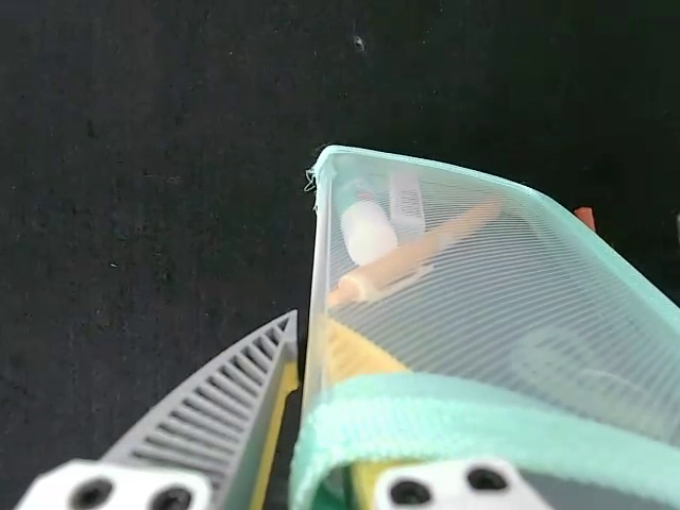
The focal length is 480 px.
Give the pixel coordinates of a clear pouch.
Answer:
(478,308)

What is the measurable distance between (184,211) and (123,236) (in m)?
0.033

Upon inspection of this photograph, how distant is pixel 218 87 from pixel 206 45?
0.73 inches

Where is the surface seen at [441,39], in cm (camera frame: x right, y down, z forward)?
(5.0, -9.4, 21.7)

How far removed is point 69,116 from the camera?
225 millimetres

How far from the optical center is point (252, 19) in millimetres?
215

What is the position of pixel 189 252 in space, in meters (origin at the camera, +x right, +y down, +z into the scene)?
(-0.070, 0.002, 0.241)

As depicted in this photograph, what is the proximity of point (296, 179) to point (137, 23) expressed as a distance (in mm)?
98

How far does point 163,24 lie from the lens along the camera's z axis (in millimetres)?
216

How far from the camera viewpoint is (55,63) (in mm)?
220

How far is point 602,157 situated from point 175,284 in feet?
0.713

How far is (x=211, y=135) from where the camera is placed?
0.745ft

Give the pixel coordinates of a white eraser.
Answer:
(367, 227)

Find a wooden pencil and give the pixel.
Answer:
(409, 260)

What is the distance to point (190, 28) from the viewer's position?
0.216 m

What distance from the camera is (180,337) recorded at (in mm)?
253

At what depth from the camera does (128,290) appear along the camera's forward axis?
9.68 inches
